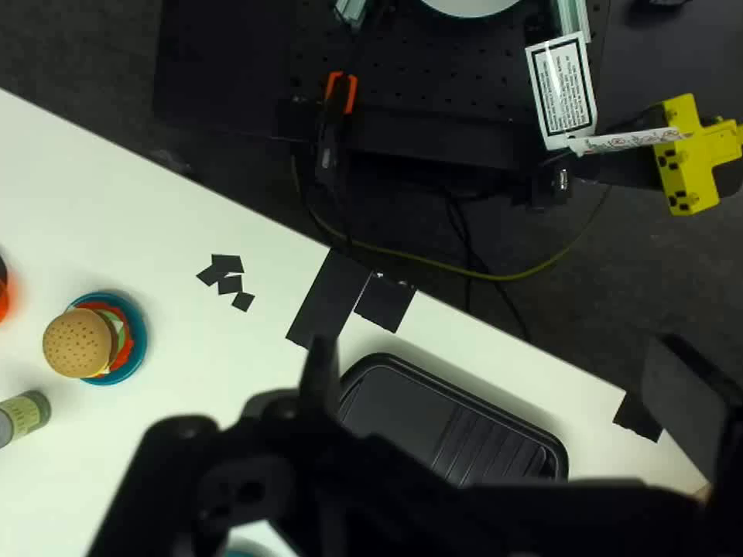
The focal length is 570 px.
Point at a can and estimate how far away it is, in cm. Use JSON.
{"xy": [3, 422], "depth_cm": 55.9}
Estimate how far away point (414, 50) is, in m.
0.563
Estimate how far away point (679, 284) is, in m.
1.400
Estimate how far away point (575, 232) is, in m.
1.401
